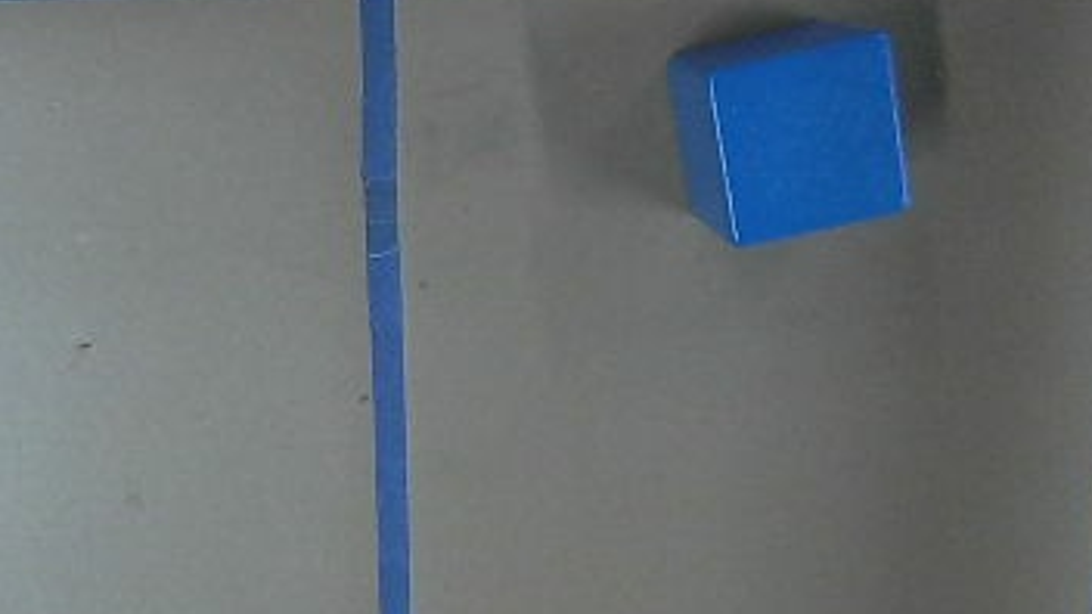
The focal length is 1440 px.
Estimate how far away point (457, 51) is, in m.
0.42
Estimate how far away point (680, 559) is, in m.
0.47
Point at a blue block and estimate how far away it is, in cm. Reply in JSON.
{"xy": [786, 113], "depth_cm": 38.1}
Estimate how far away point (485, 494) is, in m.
0.46
